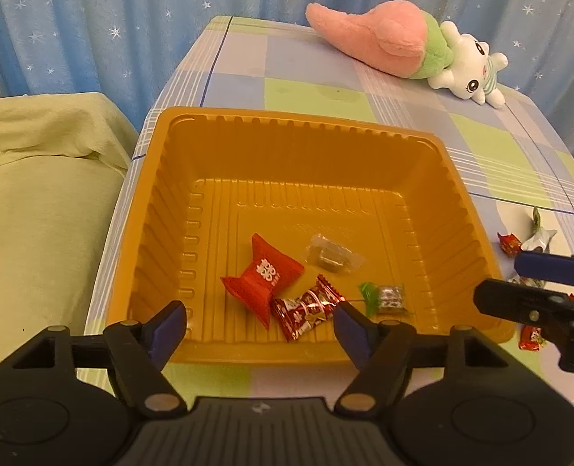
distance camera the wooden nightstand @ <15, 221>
The camera can't see the wooden nightstand from here.

how far pixel <249, 201> from pixel <162, 211>
Approx. 3.8 in.

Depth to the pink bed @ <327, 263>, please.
I can't find the pink bed in this picture.

Measure the straight-line distance from pixel <385, 197> to pixel <121, 379>.
Approx. 12.4 in.

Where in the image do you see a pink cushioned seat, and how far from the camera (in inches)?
I can't tell, because I don't see any pink cushioned seat.

Quick one: depth of the white wrapper @ <539, 238>?
Approx. 12.6 in.

Find an orange plastic tray. Give the pixel, then the depth in inches.
<461, 193>, 10.6 in

